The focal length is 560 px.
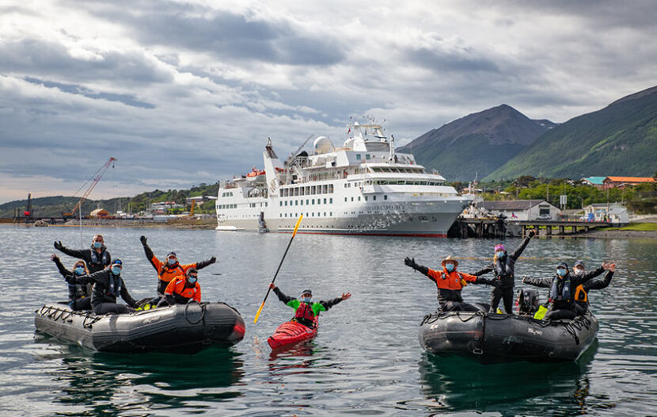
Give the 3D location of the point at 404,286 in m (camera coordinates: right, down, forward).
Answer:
(3.67, 3.79, 27.39)

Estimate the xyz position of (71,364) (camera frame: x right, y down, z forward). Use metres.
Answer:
(-6.22, 3.77, 13.66)

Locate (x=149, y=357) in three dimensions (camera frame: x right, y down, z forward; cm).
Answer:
(-447, 370, 1407)

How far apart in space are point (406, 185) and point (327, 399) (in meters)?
64.6

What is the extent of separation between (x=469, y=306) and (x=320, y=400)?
519cm

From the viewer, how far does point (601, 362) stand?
45.1 ft

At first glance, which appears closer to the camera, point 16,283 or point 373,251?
point 16,283

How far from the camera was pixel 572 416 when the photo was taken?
1019cm

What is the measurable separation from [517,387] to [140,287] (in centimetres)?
2119

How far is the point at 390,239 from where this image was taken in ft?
227

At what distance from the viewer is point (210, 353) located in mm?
14617

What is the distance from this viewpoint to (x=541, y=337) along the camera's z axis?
12.8 meters

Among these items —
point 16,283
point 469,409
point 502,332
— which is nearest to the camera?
point 469,409

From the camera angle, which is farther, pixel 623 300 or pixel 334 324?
pixel 623 300

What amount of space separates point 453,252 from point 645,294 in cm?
2571

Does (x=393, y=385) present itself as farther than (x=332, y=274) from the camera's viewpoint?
No

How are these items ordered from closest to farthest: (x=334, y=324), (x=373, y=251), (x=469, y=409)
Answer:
(x=469, y=409)
(x=334, y=324)
(x=373, y=251)

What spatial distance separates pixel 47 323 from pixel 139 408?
7.39 m

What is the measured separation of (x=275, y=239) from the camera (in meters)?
77.4

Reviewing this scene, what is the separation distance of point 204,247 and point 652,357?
53358 mm

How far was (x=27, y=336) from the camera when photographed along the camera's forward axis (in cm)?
1666

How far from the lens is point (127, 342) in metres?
13.6

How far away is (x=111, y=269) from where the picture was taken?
1455 cm
